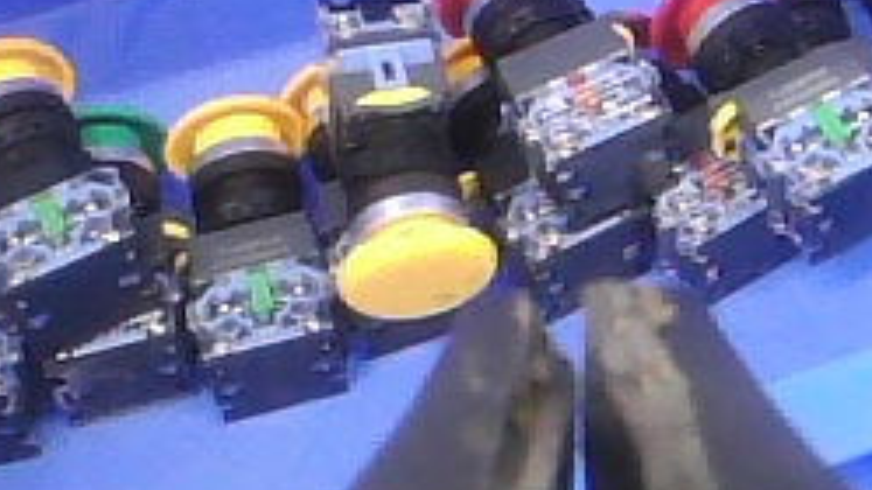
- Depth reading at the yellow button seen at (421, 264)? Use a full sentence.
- In camera coordinates, the yellow button seen at (421, 264) has a depth of 40.1 centimeters.
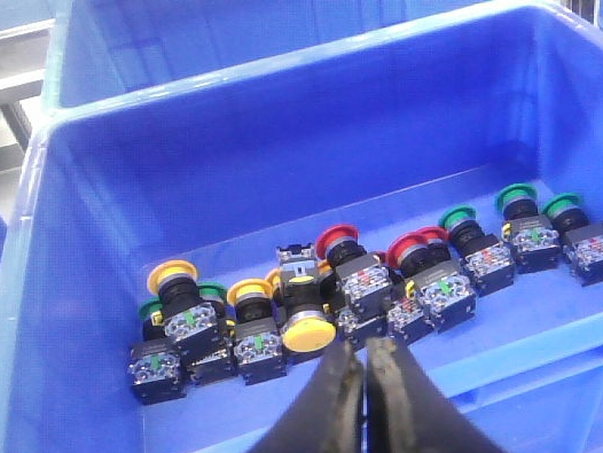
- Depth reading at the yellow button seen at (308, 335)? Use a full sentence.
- In camera coordinates, the yellow button seen at (308, 335) has a depth of 40.3 centimeters.
